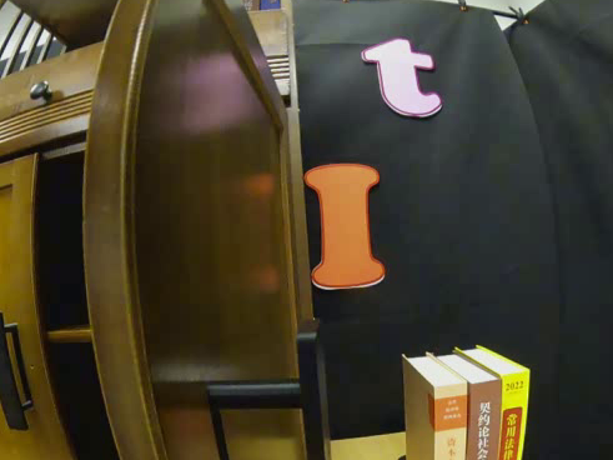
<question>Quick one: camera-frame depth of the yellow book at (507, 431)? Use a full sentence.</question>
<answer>The yellow book at (507, 431) appears at a camera distance of 40.4 centimetres.</answer>
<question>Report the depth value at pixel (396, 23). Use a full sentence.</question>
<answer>The camera's distance to pixel (396, 23) comes out to 112.7 centimetres.</answer>
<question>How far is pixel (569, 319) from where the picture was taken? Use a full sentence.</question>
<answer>From the viewpoint of this photo, pixel (569, 319) is 89.6 centimetres away.</answer>
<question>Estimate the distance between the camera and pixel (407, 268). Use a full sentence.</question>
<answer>Pixel (407, 268) lies at roughly 97.4 centimetres from the camera.</answer>
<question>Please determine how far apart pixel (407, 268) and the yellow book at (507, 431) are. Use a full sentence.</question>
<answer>distance from pixel (407, 268) to the yellow book at (507, 431) is roughly 59.8 centimetres</answer>
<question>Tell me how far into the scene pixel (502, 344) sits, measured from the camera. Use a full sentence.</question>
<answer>The distance between the lens and pixel (502, 344) is 92.8 centimetres.</answer>
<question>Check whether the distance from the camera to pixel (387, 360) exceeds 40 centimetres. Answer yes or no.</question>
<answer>Yes</answer>
